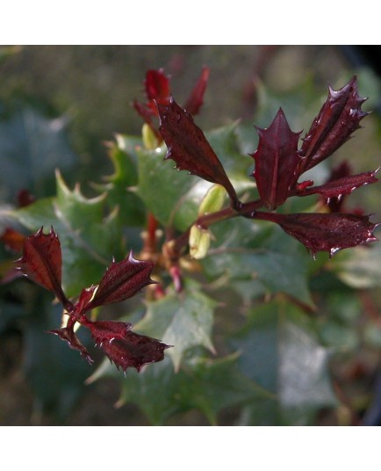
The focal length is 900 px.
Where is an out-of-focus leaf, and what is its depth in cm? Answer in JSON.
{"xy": [76, 234], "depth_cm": 27.4}
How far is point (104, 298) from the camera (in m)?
0.205
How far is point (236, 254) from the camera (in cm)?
28.4
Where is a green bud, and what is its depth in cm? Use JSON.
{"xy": [198, 242], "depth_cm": 22.8}
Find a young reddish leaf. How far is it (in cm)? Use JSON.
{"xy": [325, 229], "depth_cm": 20.1}
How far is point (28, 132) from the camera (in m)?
0.353
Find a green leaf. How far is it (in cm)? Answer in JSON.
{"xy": [186, 387], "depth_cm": 28.9}
